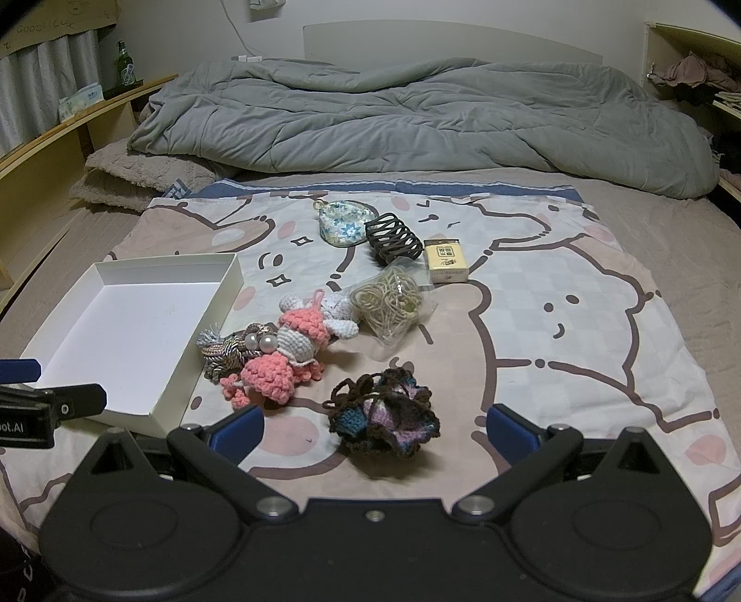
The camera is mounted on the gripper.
**Question:** can you tell me if the floral pouch near [343, 225] is down or up from the dark crochet pouch near [384, 417] in the picture?
**Answer:** up

**Question:** In camera terms, the target is the pink crochet doll near [287, 356]: what left/right, up/down and forward/back move should the floral pouch near [343, 225] make to get there? [inches] Count right and up and forward as positive.
**Answer:** [-1.3, -7.1, -7.7]

**Question:** Quick one: the small yellow pack wider than 1.6 inches? True or false?
**Answer:** true

**Question:** For the dark crochet pouch near [384, 417] to reach the location of the small yellow pack near [445, 263], what distances along the camera's left/right, up/down and forward/back are needed? [inches] Use signs: + is right and up and forward.
**Answer:** [+3.3, +6.0, +7.2]

